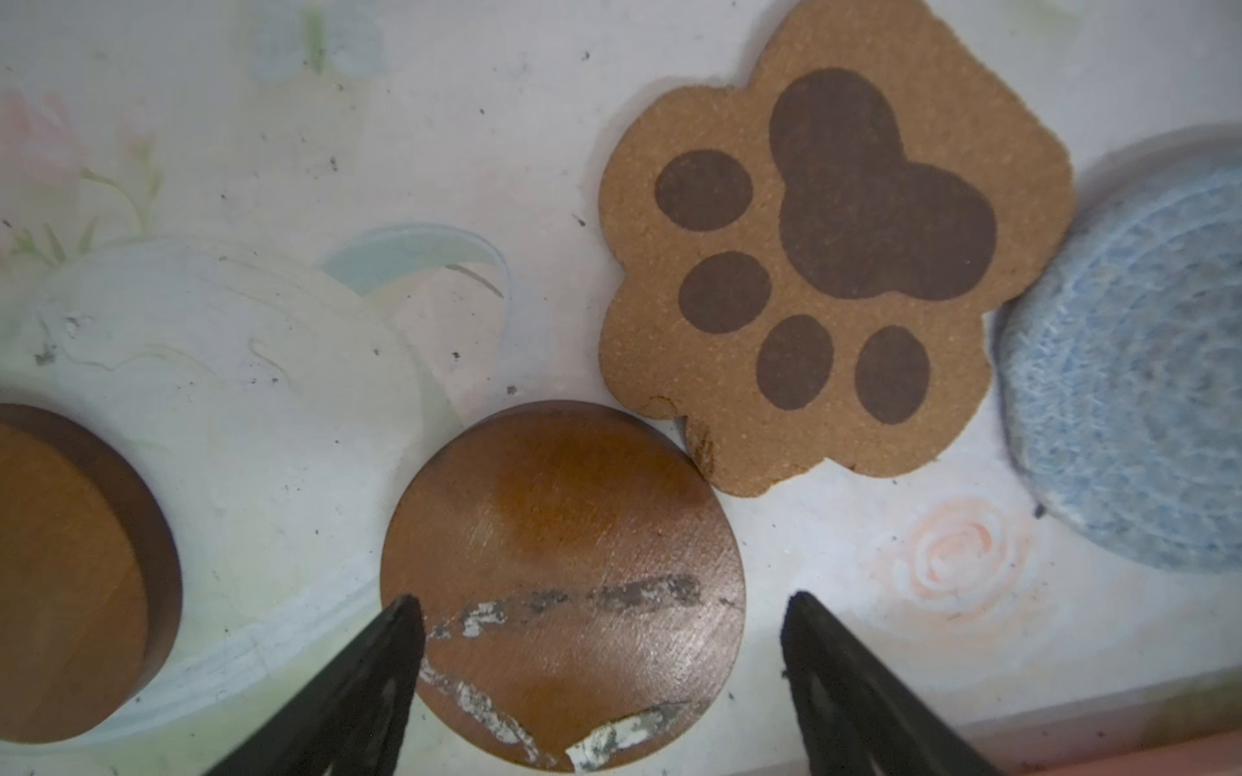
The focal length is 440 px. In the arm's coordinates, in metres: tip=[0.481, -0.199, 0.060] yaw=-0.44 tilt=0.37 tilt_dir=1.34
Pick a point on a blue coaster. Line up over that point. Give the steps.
Blue coaster: at (1123, 332)
Spot straight below the gripper: (610, 549)
Error right in the image ≈ 0.135 m
Error up in the image ≈ 0.058 m
Image right, in the arm's axes = (cos(yaw), sin(yaw)) = (cos(-0.44), sin(-0.44)) = (0.905, -0.426)
Image up, in the arm's axes = (-sin(yaw), cos(yaw)) = (0.426, 0.905)
Move = error right × image right + error up × image up = 0.135 × (0.905, -0.426) + 0.058 × (0.426, 0.905) = (0.147, -0.005) m
Target = tip + move = (0.481, -0.199) + (0.147, -0.005) = (0.628, -0.204) m
Length of the move = √(0.147² + (-0.005)²) = 0.147 m
Lined up already (within 0.02 m)? 0.147 ≥ 0.02, so no
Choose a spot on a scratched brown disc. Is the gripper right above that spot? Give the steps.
Scratched brown disc: at (563, 548)
Spot straight below the gripper: (610, 549)
Error right in the image ≈ -0.014 m
Error up in the image ≈ 0.001 m
Image right, in the arm's axes = (cos(yaw), sin(yaw)) = (cos(-0.44), sin(-0.44)) = (0.905, -0.426)
Image up, in the arm's axes = (-sin(yaw), cos(yaw)) = (0.426, 0.905)
Move = error right × image right + error up × image up = -0.014 × (0.905, -0.426) + 0.001 × (0.426, 0.905) = (-0.012, 0.007) m
Target = tip + move = (0.481, -0.199) + (-0.012, 0.007) = (0.469, -0.192) m
Length of the move = √((-0.012)² + 0.007²) = 0.014 m
Lined up (within 0.02 m)? 0.014 < 0.02, so yes
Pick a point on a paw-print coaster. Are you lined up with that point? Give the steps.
Paw-print coaster: at (830, 208)
Spot straight below the gripper: (610, 549)
Error right in the image ≈ 0.058 m
Error up in the image ≈ 0.089 m
Image right, in the arm's axes = (cos(yaw), sin(yaw)) = (cos(-0.44), sin(-0.44)) = (0.905, -0.426)
Image up, in the arm's axes = (-sin(yaw), cos(yaw)) = (0.426, 0.905)
Move = error right × image right + error up × image up = 0.058 × (0.905, -0.426) + 0.089 × (0.426, 0.905) = (0.090, 0.056) m
Target = tip + move = (0.481, -0.199) + (0.090, 0.056) = (0.571, -0.143) m
Length of the move = √(0.090² + 0.056²) = 0.106 m
Lined up (within 0.02 m)? 0.106 ≥ 0.02, so no
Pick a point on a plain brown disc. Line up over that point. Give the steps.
Plain brown disc: at (88, 556)
Spot straight below the gripper: (610, 549)
Error right in the image ≈ -0.163 m
Error up in the image ≈ -0.006 m
Image right, in the arm's axes = (cos(yaw), sin(yaw)) = (cos(-0.44), sin(-0.44)) = (0.905, -0.426)
Image up, in the arm's axes = (-sin(yaw), cos(yaw)) = (0.426, 0.905)
Move = error right × image right + error up × image up = -0.163 × (0.905, -0.426) + (-0.006) × (0.426, 0.905) = (-0.150, 0.064) m
Target = tip + move = (0.481, -0.199) + (-0.150, 0.064) = (0.331, -0.135) m
Length of the move = √((-0.150)² + 0.064²) = 0.163 m
Lined up already (within 0.02 m)? 0.163 ≥ 0.02, so no
